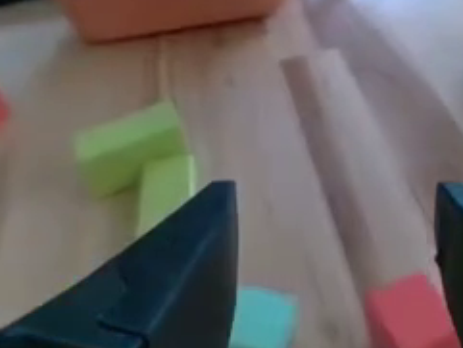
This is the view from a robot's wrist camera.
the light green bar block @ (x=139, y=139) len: 62 mm
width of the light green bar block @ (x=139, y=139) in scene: 33 mm
